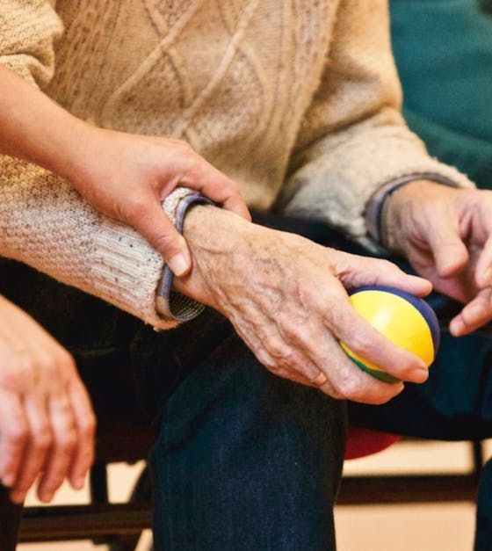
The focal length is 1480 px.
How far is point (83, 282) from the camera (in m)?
1.088
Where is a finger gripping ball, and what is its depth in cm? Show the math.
Position in the image: (396, 324)
Opposite edges: (352, 292), (436, 354)
Apparent size = √((436 - 352)² + (354 - 292)²) = 104 px
Physical size ≈ 6.8 cm
Distance = focal length · physical size / apparent size = 1480 · 6.8 / 104 = 96.8 cm
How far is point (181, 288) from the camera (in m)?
1.055
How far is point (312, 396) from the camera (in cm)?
105.3
